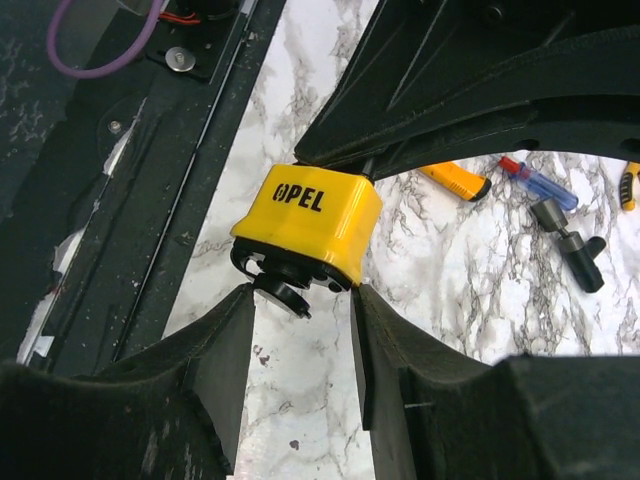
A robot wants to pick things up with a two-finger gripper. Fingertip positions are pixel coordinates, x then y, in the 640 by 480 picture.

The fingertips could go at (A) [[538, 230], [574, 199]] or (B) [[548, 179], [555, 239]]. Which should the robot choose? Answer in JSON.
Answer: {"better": "A", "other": "finger_hits_object"}

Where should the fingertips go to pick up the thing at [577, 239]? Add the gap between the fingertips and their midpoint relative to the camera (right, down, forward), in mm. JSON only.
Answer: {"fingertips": [[560, 260], [588, 228]], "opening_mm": 74, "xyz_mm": [322, 2, 496]}

